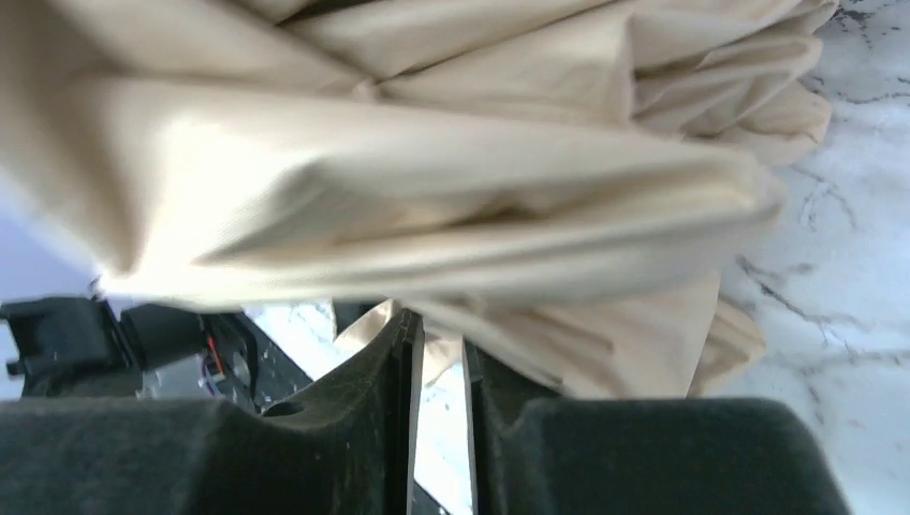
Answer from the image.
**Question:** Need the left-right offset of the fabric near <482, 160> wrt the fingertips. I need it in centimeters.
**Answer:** 0.9 cm right

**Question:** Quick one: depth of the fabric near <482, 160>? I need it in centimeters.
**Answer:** About 7.2 cm

